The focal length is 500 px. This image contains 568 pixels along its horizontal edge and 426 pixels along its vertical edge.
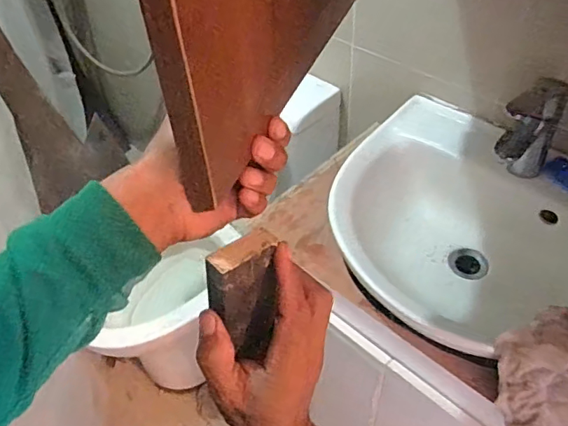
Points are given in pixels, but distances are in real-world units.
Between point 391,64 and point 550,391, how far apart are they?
0.770 m

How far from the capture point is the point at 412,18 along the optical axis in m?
1.080

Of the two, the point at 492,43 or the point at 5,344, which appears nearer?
the point at 5,344

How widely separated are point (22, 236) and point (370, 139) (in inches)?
24.90

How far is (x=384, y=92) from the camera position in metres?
1.139

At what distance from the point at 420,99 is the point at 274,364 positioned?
648 mm

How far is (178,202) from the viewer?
33.3cm

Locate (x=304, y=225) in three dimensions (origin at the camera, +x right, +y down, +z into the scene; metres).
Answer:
(0.034, 0.021, 0.844)

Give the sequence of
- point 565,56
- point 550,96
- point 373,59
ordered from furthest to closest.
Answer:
point 373,59 > point 565,56 > point 550,96

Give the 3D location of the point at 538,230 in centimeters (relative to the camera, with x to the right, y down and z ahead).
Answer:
(37.9, 2.7, 75.0)

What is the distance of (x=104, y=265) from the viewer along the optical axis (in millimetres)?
303

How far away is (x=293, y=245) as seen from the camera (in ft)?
2.694

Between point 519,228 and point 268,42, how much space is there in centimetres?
54.2

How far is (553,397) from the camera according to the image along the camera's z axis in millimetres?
566

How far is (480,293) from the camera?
0.774 meters

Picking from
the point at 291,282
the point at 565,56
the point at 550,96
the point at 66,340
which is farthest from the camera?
the point at 565,56

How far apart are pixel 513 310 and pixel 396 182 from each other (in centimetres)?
27.8

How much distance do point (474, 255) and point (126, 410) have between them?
968mm

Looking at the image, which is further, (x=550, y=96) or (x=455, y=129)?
(x=455, y=129)

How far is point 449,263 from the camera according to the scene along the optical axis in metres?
0.818

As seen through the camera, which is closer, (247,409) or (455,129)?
(247,409)

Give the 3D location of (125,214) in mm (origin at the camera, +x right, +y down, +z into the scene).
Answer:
(-99, 1, 309)

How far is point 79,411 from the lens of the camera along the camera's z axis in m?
1.128
